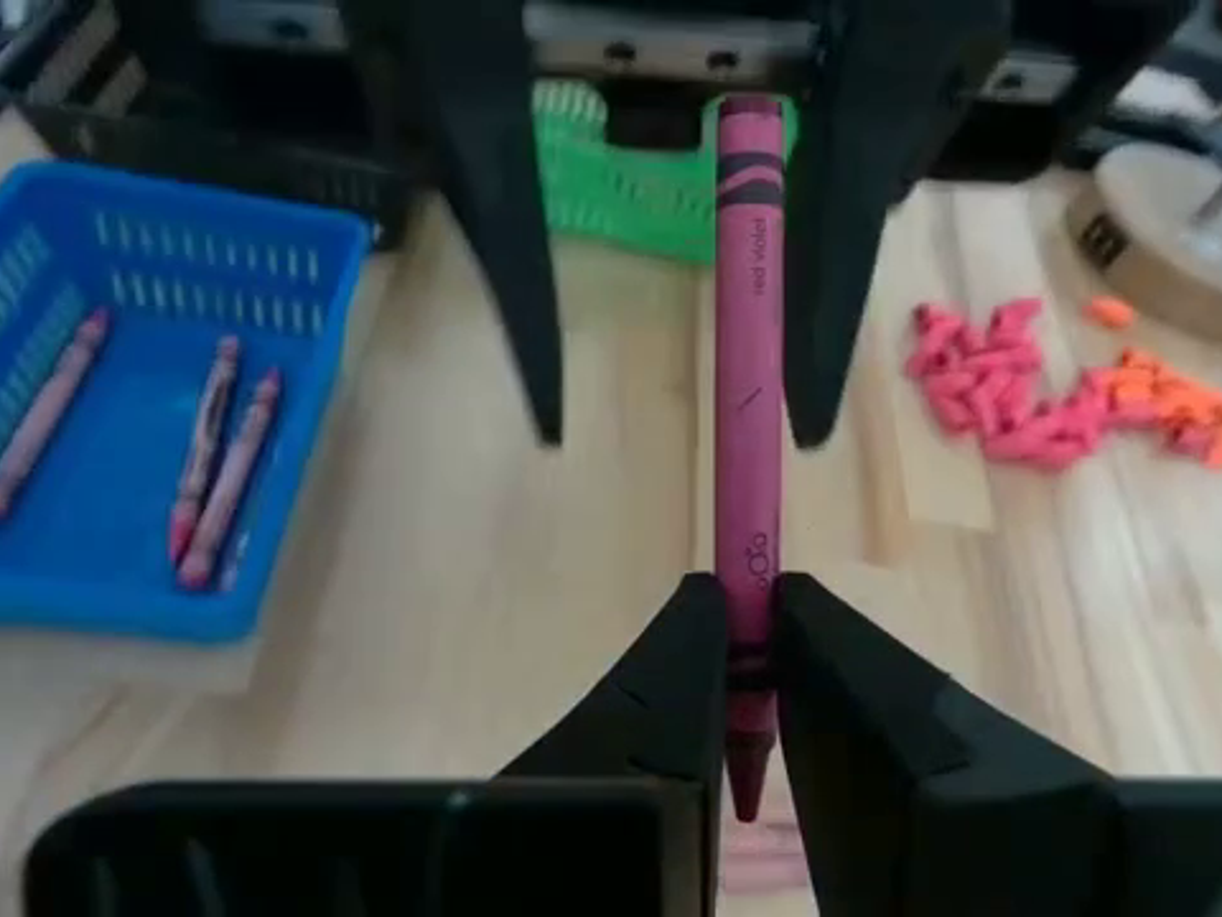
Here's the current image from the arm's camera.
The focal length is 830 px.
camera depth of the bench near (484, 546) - 0.294 m
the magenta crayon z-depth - 0.098 m
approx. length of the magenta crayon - 0.087 m
